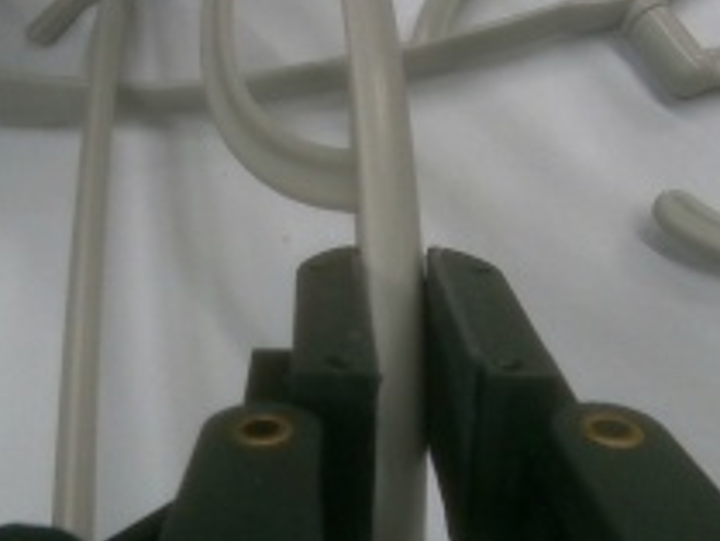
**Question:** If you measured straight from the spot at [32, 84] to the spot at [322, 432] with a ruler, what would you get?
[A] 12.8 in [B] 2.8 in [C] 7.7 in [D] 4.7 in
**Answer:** [C]

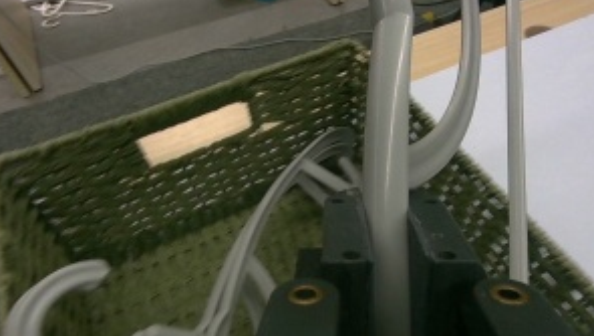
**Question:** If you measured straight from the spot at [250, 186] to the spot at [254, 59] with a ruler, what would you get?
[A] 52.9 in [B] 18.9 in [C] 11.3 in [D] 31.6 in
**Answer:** [A]

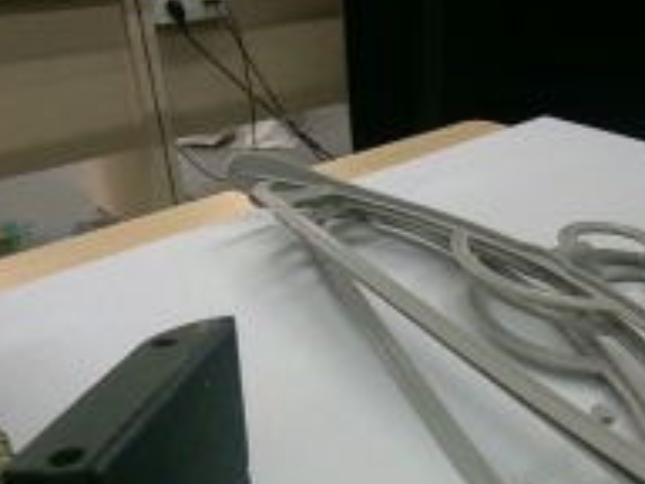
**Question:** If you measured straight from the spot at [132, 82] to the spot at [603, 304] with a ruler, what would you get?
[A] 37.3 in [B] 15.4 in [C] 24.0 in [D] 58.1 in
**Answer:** [D]

